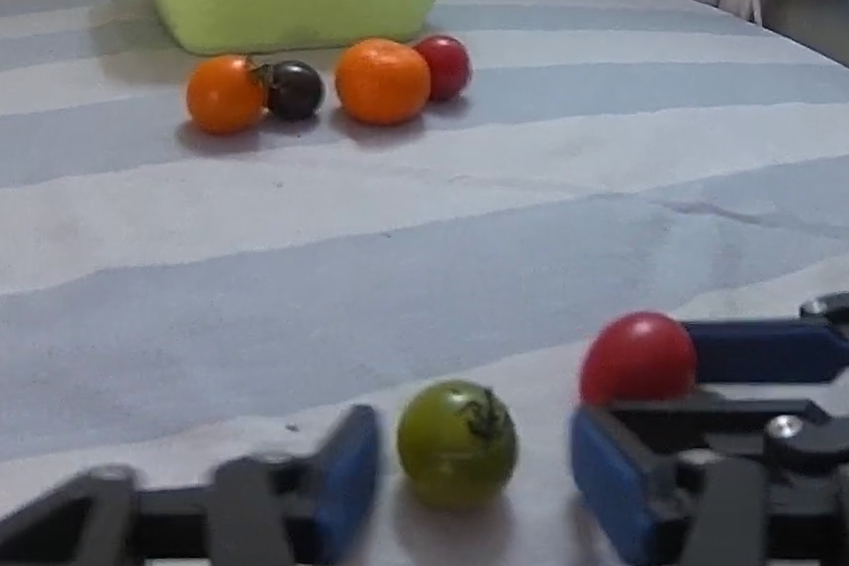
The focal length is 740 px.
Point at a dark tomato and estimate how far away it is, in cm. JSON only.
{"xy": [294, 88], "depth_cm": 28.1}
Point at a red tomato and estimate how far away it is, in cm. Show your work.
Location: (443, 68)
Edges: (435, 35), (456, 97)
Span in the image = sqrt((456 - 435)^2 + (97 - 35)^2) = 65 px
Physical span ≈ 2.9 cm
Depth = focal length * physical span / span in the image = 740 * 2.9 / 65 = 33.0 cm
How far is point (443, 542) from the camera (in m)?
0.15
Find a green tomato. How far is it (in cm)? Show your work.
Location: (458, 444)
Edges: (400, 465), (515, 426)
Span in the image = sqrt((515 - 400)^2 + (465 - 426)^2) = 121 px
Physical span ≈ 2.5 cm
Depth = focal length * physical span / span in the image = 740 * 2.5 / 121 = 15.3 cm
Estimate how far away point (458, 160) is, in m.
0.29
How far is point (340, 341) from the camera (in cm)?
19.4
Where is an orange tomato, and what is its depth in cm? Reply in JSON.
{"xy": [224, 93], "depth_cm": 25.9}
